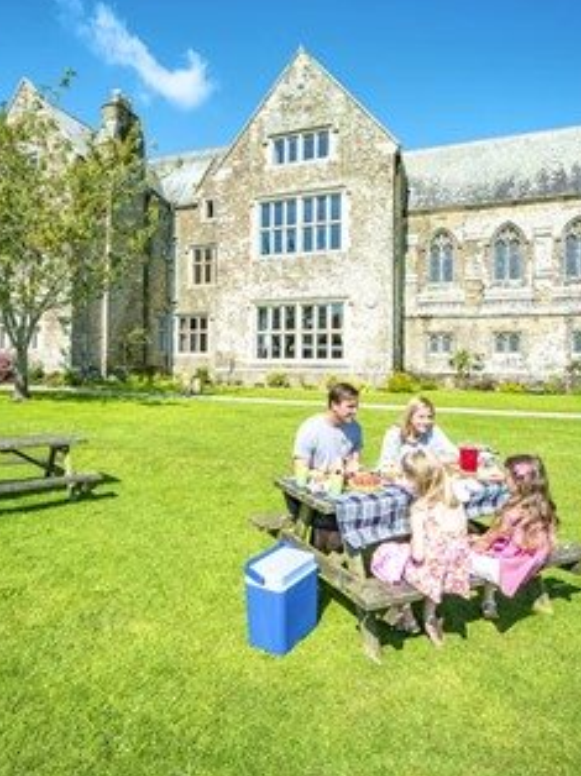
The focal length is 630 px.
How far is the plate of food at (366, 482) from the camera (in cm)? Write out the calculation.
Opposite edges: (346, 482), (381, 480)
Physical span ≈ 31.6 cm
Span in the image = √((381 − 346)² + (482 − 480)²) = 35 px
Depth = focal length × physical span ÷ span in the image = 630 × 31.6 ÷ 35 = 568.8 cm
